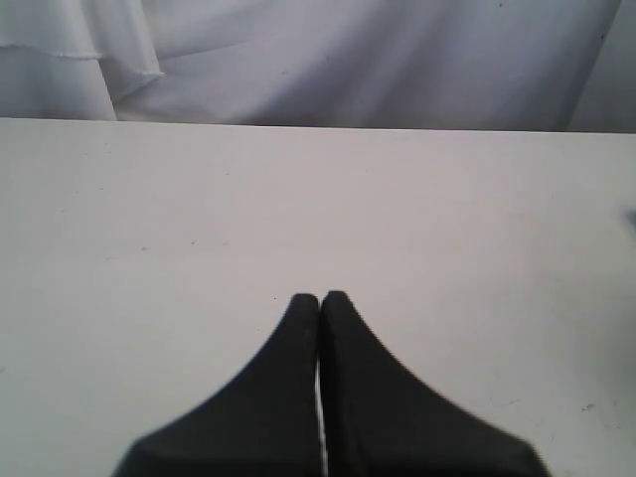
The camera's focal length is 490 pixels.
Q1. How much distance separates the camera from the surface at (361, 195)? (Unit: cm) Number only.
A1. 53.7

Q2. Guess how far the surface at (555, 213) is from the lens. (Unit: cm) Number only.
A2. 51.4

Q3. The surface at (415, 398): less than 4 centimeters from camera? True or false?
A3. false

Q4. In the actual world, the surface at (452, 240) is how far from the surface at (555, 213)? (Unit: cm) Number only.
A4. 13.0

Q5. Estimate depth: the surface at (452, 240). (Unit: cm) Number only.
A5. 46.8

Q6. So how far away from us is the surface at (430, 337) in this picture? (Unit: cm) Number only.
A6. 36.5

